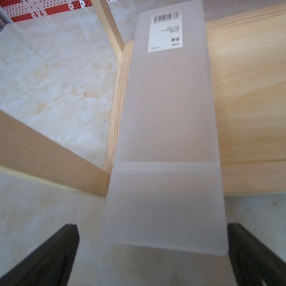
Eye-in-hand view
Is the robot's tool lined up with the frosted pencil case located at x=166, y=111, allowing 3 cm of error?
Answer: nope
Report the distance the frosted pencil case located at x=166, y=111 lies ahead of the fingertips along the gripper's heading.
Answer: 5.5 cm
